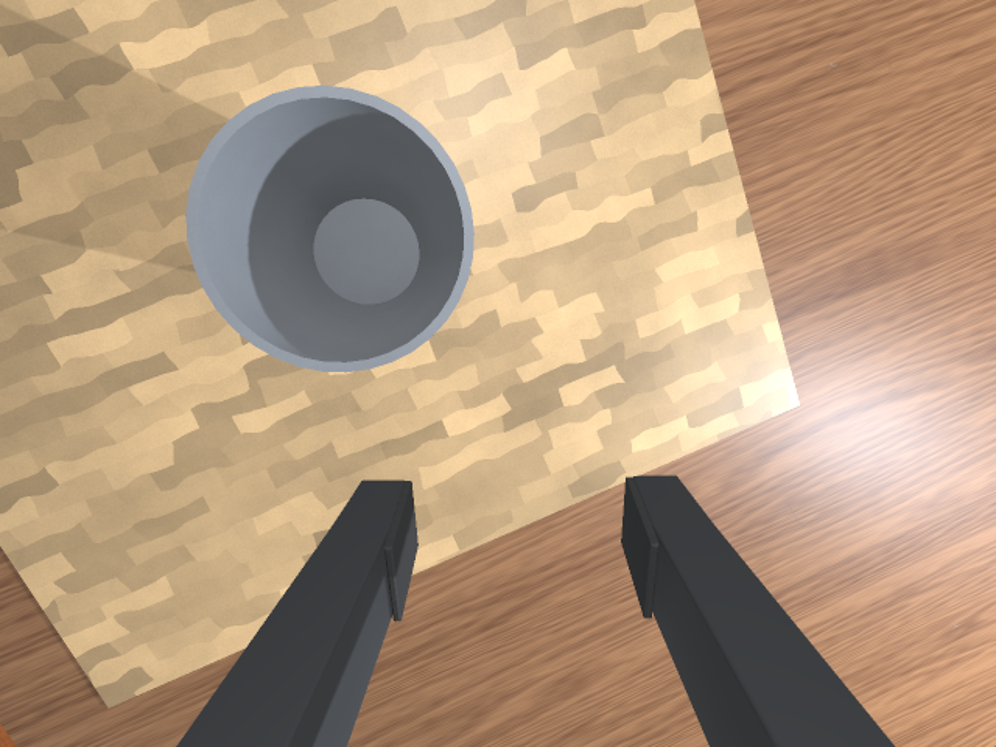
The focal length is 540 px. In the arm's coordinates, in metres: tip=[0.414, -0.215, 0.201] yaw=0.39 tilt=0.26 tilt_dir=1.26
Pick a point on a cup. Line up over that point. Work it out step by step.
Cup: pixel (330, 229)
Going straight down, the gripper lands at: (457, 375)
Gap right in the image ≈ -0.057 m
Gap up in the image ≈ 0.073 m
Image right, in the arm's axes = (cos(yaw), sin(yaw)) = (cos(0.39), sin(0.39)) = (0.925, 0.380)
Image up, in the arm's axes = (-sin(yaw), cos(yaw)) = (-0.380, 0.925)
Move = gap right × image right + gap up × image up = -0.057 × (0.925, 0.380) + 0.073 × (-0.380, 0.925) = (-0.080, 0.046) m
Target = tip + move = (0.414, -0.215) + (-0.080, 0.046) = (0.334, -0.169) m
Length of the move = √((-0.080)² + 0.046²) = 0.092 m
Lined up before the move (within 0.02 m)? 0.092 ≥ 0.02, so no
